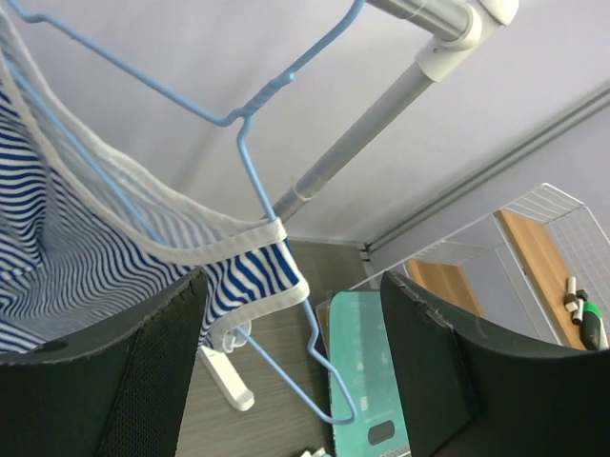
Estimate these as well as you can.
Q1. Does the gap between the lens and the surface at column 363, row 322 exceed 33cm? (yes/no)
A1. yes

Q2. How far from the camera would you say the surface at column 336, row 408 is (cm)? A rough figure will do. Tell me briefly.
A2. In this image, the depth of the surface at column 336, row 408 is roughly 65cm.

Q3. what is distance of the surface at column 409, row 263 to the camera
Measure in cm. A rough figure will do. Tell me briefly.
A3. The distance between the lens and the surface at column 409, row 263 is 64cm.

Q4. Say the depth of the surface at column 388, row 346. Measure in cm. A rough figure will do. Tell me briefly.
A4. The z-distance from the camera to the surface at column 388, row 346 is 78cm.

